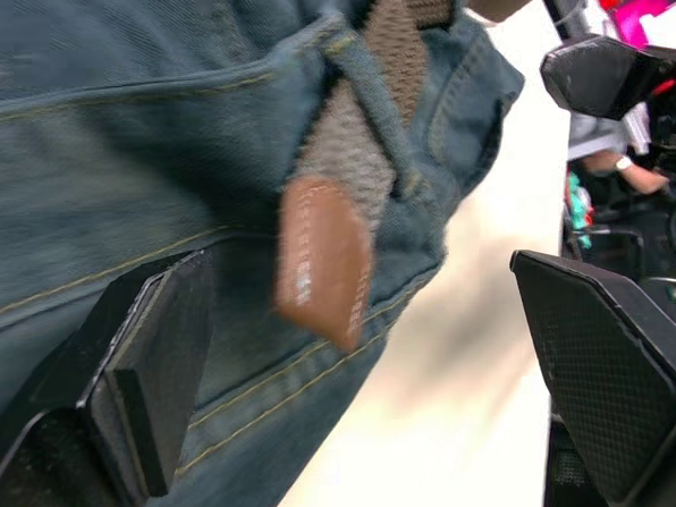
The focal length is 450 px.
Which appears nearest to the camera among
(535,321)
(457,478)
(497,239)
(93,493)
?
(93,493)

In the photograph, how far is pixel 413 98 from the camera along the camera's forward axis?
199 mm

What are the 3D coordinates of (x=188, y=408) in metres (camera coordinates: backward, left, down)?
(-0.081, 0.027, 0.028)

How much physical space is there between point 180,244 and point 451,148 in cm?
18.3

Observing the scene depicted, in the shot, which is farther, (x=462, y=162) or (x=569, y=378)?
(x=462, y=162)

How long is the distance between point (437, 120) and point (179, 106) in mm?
171

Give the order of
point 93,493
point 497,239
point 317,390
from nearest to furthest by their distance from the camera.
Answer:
point 93,493, point 317,390, point 497,239

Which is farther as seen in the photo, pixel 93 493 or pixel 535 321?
pixel 535 321

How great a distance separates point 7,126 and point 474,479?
24.3 centimetres

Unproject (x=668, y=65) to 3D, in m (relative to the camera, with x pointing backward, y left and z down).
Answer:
(-0.190, -0.143, -0.081)

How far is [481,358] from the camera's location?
10.16 inches

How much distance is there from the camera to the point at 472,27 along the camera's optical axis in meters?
0.275

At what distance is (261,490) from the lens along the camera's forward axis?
0.432 ft

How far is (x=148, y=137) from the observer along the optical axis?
0.351ft

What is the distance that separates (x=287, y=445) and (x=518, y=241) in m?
0.245

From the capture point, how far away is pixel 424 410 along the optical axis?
0.704 feet

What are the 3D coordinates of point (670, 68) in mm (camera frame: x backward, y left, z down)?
(-190, -144, -80)

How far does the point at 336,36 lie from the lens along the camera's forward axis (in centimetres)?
14.6

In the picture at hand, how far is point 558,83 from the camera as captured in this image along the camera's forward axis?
183 mm

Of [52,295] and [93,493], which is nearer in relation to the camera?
[93,493]

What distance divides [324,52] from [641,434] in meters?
0.129

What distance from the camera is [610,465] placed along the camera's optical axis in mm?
70

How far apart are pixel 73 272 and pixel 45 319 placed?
0.012 metres
